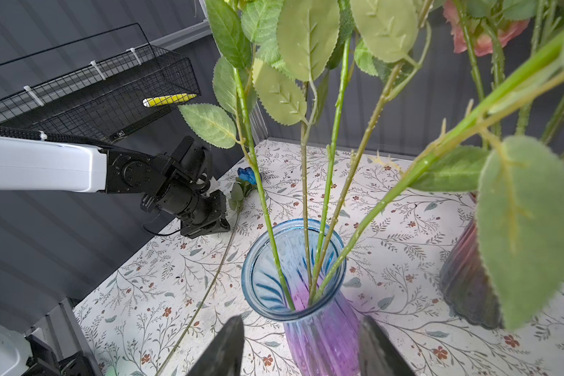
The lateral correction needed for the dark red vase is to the right.
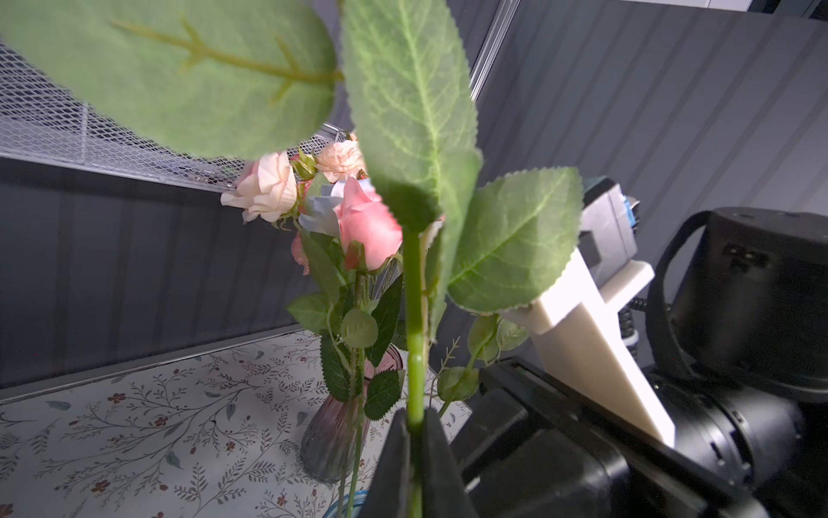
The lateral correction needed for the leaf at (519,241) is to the right.
